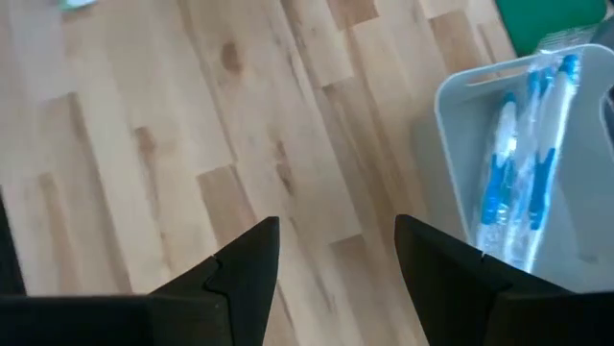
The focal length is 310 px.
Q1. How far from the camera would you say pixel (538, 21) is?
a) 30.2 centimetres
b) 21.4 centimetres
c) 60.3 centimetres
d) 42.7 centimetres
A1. a)

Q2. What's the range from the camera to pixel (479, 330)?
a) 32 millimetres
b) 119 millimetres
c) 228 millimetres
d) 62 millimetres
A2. d)

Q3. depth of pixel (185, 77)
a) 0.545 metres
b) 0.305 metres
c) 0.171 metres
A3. b)

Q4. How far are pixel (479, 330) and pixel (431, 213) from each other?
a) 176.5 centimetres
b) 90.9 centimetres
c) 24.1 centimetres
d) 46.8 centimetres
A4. c)

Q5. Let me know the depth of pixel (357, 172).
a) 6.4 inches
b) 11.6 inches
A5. b)

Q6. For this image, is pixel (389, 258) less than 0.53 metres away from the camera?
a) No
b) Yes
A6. b)

